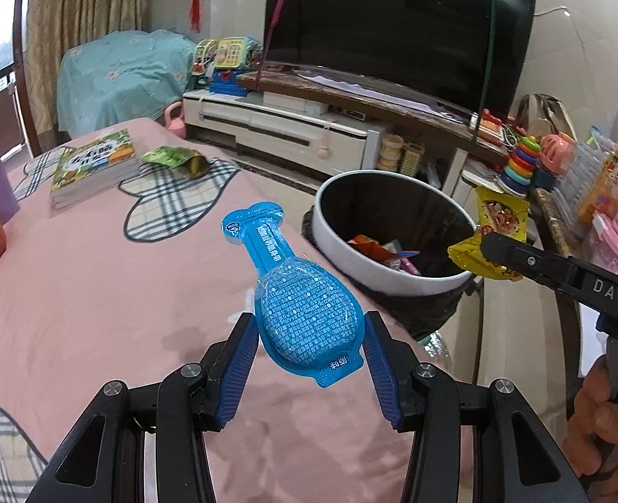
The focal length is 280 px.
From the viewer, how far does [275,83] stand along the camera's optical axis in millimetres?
1005

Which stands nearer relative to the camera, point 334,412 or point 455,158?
point 334,412

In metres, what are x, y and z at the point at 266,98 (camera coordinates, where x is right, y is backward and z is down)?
(-0.192, -1.101, -0.686)

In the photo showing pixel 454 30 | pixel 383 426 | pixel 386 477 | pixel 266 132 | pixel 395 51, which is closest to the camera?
pixel 386 477

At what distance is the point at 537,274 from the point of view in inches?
4.48

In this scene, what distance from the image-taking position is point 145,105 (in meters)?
1.13

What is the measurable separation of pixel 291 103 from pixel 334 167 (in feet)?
1.11

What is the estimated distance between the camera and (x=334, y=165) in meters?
1.09

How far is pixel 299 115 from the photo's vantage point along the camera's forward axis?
104.9cm

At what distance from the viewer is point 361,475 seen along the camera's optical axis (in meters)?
0.13

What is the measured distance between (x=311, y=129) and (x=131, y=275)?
989mm

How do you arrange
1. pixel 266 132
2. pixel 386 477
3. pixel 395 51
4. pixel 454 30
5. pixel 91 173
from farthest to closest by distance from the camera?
1. pixel 266 132
2. pixel 395 51
3. pixel 454 30
4. pixel 91 173
5. pixel 386 477

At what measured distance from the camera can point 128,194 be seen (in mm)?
302

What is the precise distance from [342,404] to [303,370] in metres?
0.08

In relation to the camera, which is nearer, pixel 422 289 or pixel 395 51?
pixel 422 289

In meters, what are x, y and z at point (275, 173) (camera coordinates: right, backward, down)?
(-0.153, -1.235, -0.358)

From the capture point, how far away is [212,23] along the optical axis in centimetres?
110.8

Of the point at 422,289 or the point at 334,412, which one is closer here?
the point at 334,412

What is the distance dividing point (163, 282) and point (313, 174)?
109.3 centimetres

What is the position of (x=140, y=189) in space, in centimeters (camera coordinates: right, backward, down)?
(-22.2, -31.0, -8.0)

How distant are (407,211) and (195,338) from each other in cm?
30.3

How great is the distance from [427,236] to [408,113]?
2.287 ft

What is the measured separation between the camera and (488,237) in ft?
0.48
